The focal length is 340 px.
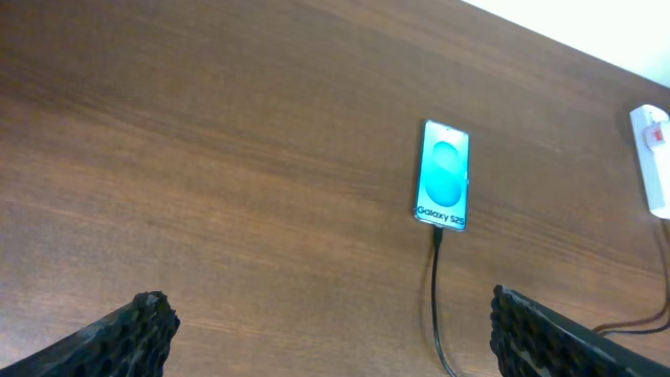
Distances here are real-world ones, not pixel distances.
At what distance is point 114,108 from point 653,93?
917 millimetres

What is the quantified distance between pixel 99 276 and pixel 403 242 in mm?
309

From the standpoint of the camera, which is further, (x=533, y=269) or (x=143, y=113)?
(x=533, y=269)

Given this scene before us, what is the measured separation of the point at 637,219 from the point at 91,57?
0.783 m

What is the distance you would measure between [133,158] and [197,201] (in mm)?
79

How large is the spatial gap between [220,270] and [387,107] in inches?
11.70

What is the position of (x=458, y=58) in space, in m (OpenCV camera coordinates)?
(0.194, -0.208, 0.540)

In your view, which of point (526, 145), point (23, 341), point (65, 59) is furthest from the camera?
point (526, 145)

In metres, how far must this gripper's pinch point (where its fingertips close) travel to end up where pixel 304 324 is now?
0.267

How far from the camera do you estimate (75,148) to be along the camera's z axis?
0.337m

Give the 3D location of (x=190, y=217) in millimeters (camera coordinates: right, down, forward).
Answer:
(-149, 29, 345)

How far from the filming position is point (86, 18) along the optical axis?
15.30 inches

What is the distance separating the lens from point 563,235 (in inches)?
18.67

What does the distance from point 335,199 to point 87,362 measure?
336 mm

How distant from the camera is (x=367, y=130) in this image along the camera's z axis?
0.443 metres

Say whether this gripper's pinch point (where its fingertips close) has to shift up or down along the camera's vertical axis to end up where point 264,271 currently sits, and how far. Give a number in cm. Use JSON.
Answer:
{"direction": "down", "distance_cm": 5.1}

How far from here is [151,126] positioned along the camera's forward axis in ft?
1.199

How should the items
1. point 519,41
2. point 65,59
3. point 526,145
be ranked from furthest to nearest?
point 519,41
point 526,145
point 65,59

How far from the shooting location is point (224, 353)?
1.024 ft

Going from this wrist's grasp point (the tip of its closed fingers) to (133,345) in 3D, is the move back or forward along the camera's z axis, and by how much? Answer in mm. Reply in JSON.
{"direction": "back", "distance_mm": 17}

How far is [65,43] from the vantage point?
372 millimetres

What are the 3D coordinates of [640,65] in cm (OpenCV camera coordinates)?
(58.4, -23.7, 64.6)

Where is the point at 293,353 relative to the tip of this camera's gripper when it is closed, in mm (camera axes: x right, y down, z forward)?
(-40, 126, 233)

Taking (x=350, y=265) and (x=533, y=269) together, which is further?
(x=533, y=269)

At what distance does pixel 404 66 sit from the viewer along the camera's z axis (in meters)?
0.501

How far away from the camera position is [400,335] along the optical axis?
0.363 metres
